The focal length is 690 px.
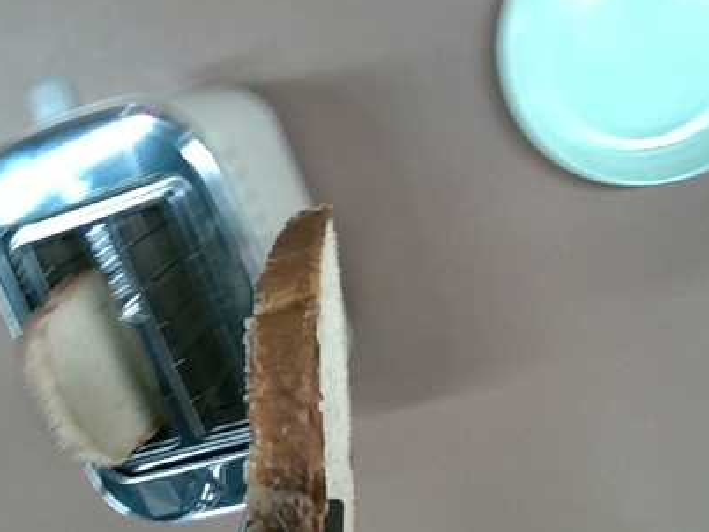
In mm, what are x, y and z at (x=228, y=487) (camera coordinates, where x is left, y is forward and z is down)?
(76, 405, 133)

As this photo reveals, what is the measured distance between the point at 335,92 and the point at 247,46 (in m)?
0.07

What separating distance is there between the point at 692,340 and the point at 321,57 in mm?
362

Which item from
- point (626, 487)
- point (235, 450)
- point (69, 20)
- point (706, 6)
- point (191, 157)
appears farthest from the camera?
point (626, 487)

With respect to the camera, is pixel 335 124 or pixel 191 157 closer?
pixel 191 157

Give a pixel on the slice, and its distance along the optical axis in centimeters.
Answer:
[293, 379], 12.8 centimeters

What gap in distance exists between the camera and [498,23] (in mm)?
486

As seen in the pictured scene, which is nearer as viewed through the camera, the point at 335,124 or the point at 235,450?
the point at 235,450

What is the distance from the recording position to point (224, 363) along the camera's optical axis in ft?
1.29

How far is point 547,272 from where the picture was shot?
53.6 cm

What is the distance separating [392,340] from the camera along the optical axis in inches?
22.21

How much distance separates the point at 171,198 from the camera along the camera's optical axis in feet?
1.16

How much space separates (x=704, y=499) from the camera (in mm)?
582

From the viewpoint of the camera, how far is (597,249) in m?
0.53

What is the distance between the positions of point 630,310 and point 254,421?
472 millimetres

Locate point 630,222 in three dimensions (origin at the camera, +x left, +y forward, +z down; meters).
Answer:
(-0.208, 0.519, -0.032)

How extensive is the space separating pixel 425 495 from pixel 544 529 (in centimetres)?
10.9

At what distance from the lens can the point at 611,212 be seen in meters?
0.52
